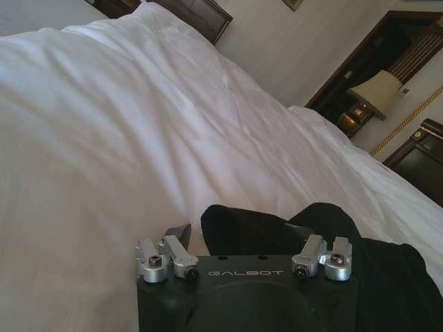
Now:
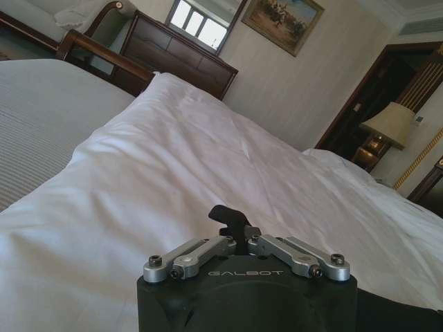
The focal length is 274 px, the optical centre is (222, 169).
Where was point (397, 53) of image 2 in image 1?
[398, 21]
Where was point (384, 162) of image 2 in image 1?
[365, 130]
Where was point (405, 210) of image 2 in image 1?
[374, 168]
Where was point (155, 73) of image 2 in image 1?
[142, 1]
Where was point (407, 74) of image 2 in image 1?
[403, 45]
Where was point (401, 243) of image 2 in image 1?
[363, 192]
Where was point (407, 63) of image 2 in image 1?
[405, 33]
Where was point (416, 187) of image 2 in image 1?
[390, 155]
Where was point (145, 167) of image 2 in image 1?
[112, 51]
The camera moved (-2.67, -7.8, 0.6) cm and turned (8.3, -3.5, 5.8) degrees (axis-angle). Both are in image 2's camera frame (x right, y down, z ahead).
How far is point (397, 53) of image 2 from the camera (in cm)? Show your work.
Match in image 1: (398, 21)
Lens distortion: small
Without the rotation = (398, 21) rotated by (-8.3, 3.5, -5.8) degrees = (395, 47)
Parallax in y = 47 - 53 = -6 px, too small to triangulate
Depth by eye ≈ 326.2 cm
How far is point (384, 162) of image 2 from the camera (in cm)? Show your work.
Match in image 1: (365, 130)
Lens distortion: small
Without the rotation = (365, 130) rotated by (-8.3, 3.5, -5.8) degrees = (382, 154)
Parallax in y = 154 - 162 = -8 px, too small to triangulate
Depth by eye ≈ 266.2 cm
